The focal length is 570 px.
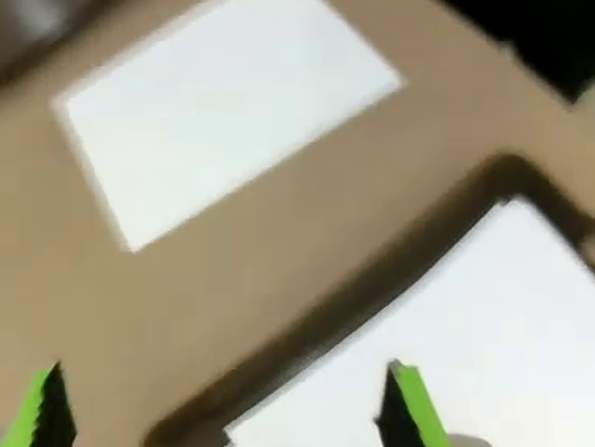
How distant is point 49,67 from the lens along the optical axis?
23.62 inches

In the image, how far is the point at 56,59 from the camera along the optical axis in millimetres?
602

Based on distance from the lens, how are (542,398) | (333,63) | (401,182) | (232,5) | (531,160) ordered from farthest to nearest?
(232,5)
(333,63)
(401,182)
(531,160)
(542,398)

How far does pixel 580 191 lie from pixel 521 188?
2.16 inches

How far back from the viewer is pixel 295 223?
1.573 feet

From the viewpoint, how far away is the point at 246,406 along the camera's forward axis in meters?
0.427

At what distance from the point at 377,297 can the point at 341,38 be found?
0.257m

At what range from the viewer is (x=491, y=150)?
47.1cm

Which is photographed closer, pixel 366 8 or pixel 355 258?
pixel 355 258

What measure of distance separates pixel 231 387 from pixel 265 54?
1.044 feet

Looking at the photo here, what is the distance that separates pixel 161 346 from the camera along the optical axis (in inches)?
18.13

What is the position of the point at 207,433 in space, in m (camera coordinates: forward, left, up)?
(0.425, 0.068, -0.165)

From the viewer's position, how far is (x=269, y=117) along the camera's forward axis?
52.1 cm

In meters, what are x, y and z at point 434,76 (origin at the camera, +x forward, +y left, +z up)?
(0.506, -0.128, 0.133)

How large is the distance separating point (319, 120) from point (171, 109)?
14.9cm

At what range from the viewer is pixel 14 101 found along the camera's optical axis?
592 millimetres

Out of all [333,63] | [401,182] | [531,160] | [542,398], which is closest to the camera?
[542,398]

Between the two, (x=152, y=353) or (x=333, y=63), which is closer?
(x=152, y=353)

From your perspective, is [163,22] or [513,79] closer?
[513,79]

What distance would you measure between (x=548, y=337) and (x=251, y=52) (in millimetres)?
379

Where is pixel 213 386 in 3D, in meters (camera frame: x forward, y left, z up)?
(0.417, 0.061, -0.123)

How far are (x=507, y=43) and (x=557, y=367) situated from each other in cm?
44.3

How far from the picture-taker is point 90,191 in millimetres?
528
